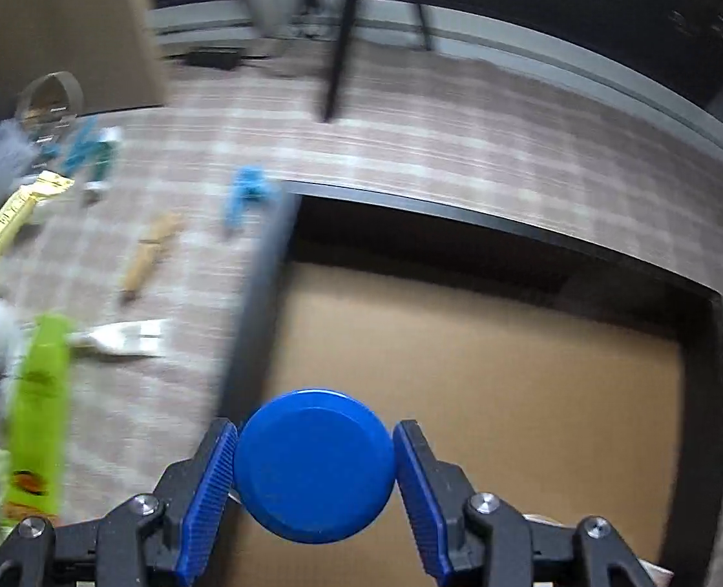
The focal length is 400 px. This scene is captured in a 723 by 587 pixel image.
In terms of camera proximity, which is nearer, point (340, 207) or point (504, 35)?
point (340, 207)

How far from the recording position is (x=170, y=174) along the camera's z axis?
28.9cm

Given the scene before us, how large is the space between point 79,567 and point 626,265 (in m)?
0.300

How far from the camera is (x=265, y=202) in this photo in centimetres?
28.0

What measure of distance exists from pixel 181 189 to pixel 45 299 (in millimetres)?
144

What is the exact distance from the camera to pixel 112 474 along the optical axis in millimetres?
203

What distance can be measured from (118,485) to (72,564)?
0.634 feet

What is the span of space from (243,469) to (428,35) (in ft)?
1.357

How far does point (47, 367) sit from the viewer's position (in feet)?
0.687

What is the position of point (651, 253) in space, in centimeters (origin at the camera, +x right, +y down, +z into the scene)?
(26.4, -4.2, 29.0)

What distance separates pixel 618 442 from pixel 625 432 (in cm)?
1.0

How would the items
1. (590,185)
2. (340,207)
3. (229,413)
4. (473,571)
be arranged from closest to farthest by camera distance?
(473,571), (229,413), (340,207), (590,185)

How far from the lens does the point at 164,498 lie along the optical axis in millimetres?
72

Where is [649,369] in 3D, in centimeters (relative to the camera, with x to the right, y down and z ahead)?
(22.7, 5.2, 24.8)

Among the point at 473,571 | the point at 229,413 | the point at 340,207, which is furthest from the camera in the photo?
the point at 340,207

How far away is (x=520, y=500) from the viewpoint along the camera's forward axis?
212 millimetres

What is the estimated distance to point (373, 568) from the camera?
0.194 metres

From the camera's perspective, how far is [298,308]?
24.9 centimetres

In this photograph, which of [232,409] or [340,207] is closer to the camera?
[232,409]

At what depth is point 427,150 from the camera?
0.306m

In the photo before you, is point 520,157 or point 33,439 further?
point 520,157

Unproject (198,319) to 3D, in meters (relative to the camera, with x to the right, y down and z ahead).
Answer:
(-0.106, 0.016, 0.246)

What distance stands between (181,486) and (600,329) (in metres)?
0.284
